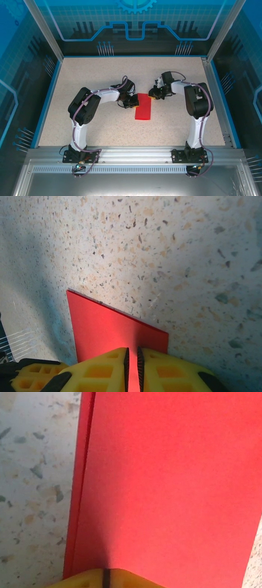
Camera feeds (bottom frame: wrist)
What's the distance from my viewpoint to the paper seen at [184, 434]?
0.090 m from the camera.
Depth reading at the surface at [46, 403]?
The surface at [46, 403] sits about 0.060 m away.
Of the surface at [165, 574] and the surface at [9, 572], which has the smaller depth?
The surface at [9, 572] is closer.
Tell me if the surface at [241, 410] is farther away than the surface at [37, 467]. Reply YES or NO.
YES
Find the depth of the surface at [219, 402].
0.094 m or so.
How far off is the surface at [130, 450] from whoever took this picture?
0.078 m.
